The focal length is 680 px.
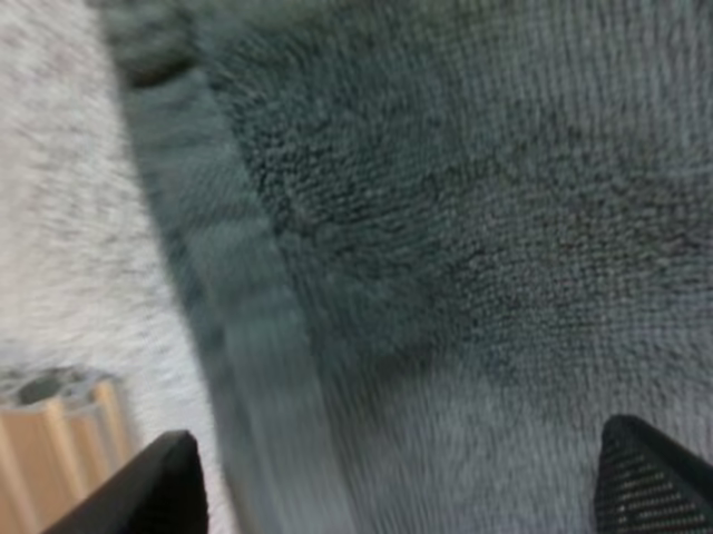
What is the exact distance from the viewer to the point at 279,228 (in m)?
0.14

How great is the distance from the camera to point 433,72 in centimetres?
12.1

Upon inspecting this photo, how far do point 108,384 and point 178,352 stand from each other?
2.4 cm

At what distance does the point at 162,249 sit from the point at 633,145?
10.1 centimetres

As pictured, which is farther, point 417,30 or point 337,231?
point 337,231

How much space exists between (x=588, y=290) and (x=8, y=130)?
129 millimetres

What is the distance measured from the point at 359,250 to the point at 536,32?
53 millimetres

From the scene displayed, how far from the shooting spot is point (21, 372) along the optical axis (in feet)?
0.59

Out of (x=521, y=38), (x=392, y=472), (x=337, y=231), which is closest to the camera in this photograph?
(x=521, y=38)

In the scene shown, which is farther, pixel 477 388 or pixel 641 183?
pixel 477 388

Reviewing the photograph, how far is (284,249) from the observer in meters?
0.14

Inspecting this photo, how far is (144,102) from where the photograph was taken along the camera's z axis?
139 mm

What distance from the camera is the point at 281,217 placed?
0.14 meters

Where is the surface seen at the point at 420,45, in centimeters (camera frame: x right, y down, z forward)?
(0.9, -4.1, 11.9)

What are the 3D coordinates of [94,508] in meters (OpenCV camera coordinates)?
(-0.030, 0.025, 0.075)

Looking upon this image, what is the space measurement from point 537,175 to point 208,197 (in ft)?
0.22

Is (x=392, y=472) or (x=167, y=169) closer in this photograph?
(x=167, y=169)

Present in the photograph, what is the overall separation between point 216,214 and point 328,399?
0.05 metres

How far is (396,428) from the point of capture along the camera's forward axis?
160mm

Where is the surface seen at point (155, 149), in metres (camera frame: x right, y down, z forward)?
(-0.045, -0.027, 0.143)

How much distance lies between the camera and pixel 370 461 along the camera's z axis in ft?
0.55

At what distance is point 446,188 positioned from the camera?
0.13 metres

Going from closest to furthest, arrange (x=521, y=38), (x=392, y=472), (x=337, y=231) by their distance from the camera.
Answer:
(x=521, y=38) < (x=337, y=231) < (x=392, y=472)
